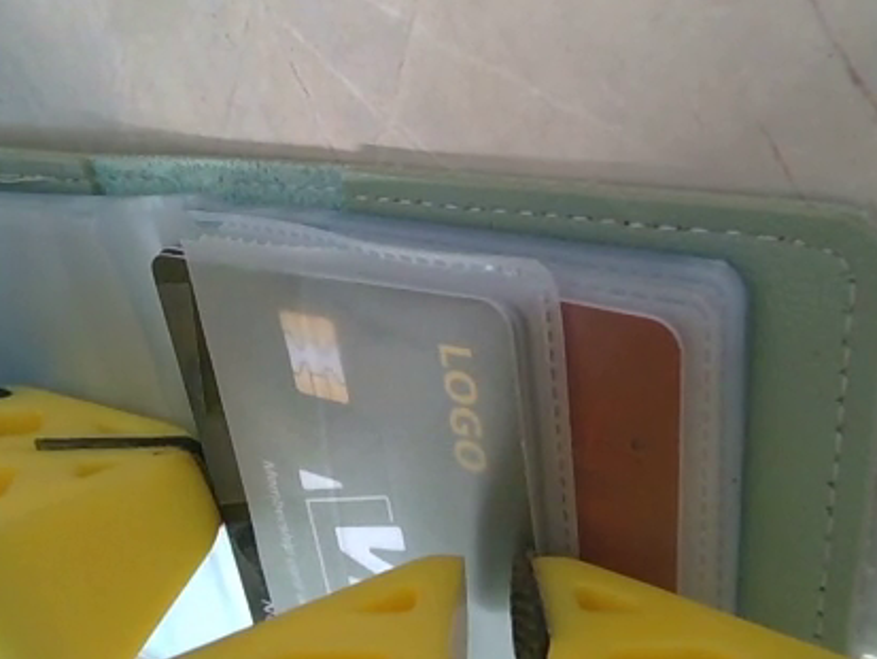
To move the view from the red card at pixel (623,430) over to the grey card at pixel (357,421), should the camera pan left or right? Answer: left
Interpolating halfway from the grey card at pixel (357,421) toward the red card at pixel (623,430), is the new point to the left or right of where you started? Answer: right
